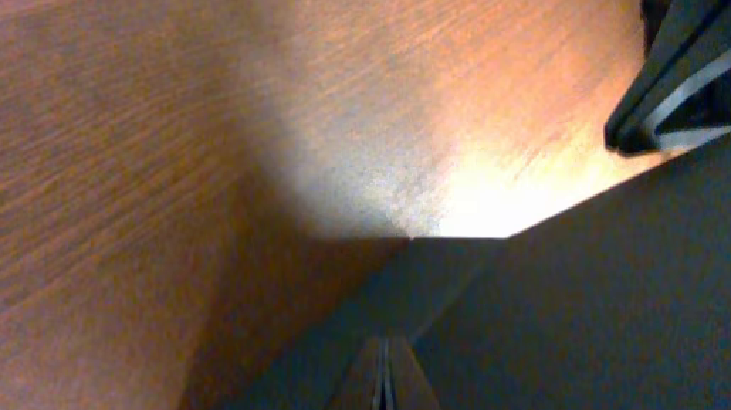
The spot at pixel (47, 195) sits 8 inches from the camera.
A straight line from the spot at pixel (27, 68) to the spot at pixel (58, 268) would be 3 inches long.
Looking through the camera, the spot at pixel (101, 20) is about 8 inches away.
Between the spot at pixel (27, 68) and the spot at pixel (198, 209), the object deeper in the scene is the spot at pixel (198, 209).
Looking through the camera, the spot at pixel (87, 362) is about 8 inches away.
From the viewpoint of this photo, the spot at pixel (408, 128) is 14 inches away.
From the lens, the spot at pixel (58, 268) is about 8 inches away.
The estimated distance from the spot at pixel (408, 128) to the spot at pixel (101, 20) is 8 inches.
